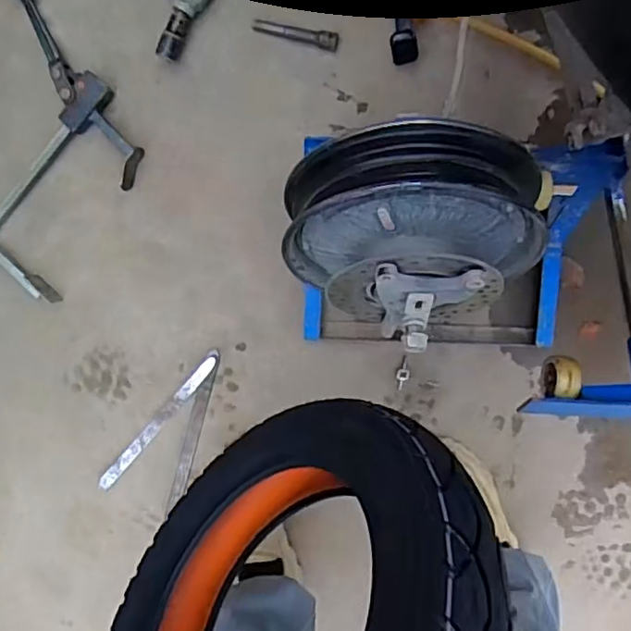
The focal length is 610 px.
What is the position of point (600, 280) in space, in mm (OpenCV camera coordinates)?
(438, -53, 933)

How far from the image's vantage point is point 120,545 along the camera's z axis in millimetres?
1012

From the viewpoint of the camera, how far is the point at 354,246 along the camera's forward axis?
0.621 metres

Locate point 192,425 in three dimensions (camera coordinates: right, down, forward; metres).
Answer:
(-0.196, 0.176, 0.971)

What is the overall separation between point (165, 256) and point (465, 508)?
2.121 ft

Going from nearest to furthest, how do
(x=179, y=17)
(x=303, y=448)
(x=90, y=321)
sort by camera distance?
(x=303, y=448) < (x=179, y=17) < (x=90, y=321)

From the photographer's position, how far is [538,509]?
970 millimetres

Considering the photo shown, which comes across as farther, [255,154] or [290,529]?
[290,529]

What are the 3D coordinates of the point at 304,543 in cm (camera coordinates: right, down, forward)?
(-1.8, 38.1, 101.1)

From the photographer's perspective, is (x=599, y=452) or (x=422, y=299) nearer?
(x=422, y=299)

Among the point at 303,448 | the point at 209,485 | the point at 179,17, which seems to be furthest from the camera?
the point at 179,17

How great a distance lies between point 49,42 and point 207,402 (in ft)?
1.888

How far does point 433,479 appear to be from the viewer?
42.1cm

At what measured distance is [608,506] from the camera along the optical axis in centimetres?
97.3

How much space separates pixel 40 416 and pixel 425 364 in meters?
0.612

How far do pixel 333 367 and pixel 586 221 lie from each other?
445 millimetres

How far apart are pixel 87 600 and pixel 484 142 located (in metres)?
0.965

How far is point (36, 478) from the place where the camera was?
983mm

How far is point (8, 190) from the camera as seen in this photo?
91.8 cm

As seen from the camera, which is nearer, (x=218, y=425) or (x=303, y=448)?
(x=303, y=448)

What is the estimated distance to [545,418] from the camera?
956mm

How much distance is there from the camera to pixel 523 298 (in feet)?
3.007

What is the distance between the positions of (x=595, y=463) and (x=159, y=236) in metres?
0.770
